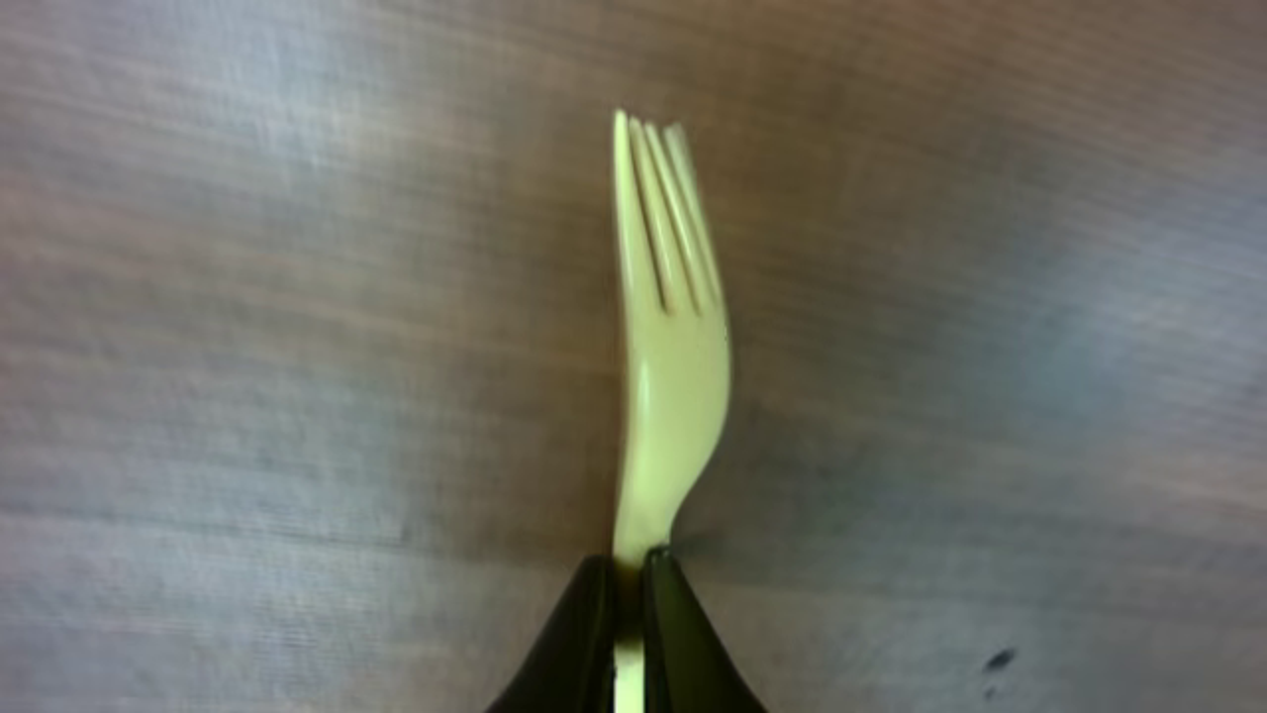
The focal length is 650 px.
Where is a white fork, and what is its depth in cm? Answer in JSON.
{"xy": [670, 280], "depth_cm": 9.3}
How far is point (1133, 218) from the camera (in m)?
0.101
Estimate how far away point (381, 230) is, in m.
0.090
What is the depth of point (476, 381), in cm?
9.7
